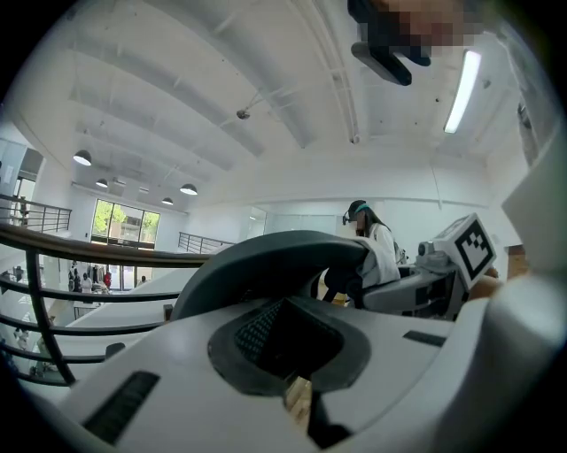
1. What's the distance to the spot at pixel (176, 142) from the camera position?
2.87 metres.
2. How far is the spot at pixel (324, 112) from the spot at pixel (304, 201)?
1.91 metres.
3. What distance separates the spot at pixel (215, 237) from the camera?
4.98 metres.
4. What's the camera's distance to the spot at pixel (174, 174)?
4.37 metres.
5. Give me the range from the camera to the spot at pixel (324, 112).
2.02 metres.
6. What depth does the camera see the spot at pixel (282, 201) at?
3.38 metres.
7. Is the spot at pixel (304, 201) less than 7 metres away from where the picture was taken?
Yep.
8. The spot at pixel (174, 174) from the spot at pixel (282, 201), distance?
4.72 metres.
